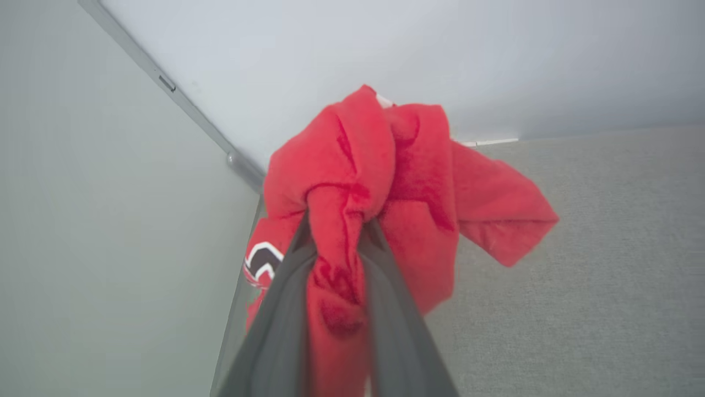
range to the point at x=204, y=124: 58.0cm
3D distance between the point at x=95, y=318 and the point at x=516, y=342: 51.8cm
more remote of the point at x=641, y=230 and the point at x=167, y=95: the point at x=167, y=95
